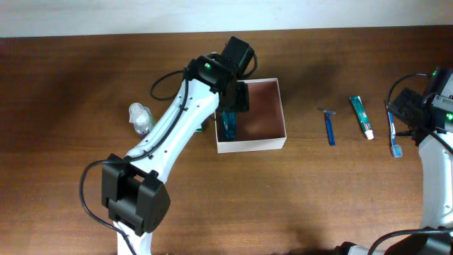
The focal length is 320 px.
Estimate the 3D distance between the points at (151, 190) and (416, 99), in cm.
59.2
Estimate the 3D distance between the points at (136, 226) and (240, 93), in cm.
36.4
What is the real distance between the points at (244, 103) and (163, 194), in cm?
32.0
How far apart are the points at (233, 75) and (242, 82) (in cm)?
15.8
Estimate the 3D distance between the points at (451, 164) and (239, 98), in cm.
41.1
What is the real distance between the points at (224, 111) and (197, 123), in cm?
20.3
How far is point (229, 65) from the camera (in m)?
0.611
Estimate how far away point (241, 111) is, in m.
0.745
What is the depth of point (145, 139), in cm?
48.9
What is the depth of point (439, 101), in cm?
57.4
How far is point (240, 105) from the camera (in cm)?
72.7
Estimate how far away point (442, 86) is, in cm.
57.8
